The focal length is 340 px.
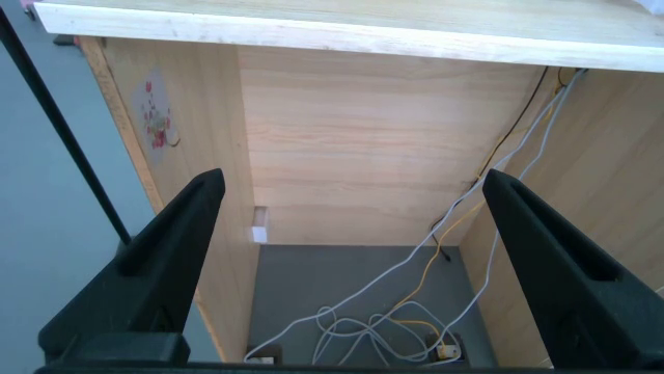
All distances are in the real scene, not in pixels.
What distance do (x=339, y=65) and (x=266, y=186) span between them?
412 millimetres

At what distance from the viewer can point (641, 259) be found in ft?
2.150

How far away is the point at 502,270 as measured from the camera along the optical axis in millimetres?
1053

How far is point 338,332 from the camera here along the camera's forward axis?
107.9 centimetres

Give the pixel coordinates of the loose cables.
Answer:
(394, 311)

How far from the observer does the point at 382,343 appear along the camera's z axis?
1.070 metres

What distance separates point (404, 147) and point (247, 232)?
476 mm

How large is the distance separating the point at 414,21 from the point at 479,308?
3.681ft

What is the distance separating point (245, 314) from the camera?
96.4 centimetres

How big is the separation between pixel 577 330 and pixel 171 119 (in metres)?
0.398

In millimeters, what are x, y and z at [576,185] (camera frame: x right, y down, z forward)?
(538, -33, 791)

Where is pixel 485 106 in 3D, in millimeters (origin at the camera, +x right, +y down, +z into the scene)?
(375, -232, 880)

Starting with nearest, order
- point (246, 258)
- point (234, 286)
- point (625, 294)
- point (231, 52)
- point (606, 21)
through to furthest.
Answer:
point (625, 294) → point (606, 21) → point (231, 52) → point (234, 286) → point (246, 258)

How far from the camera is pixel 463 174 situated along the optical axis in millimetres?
1045

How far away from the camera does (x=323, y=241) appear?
1233mm

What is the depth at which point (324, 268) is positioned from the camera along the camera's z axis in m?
1.200

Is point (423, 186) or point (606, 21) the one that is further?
point (423, 186)

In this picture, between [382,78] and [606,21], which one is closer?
[606,21]
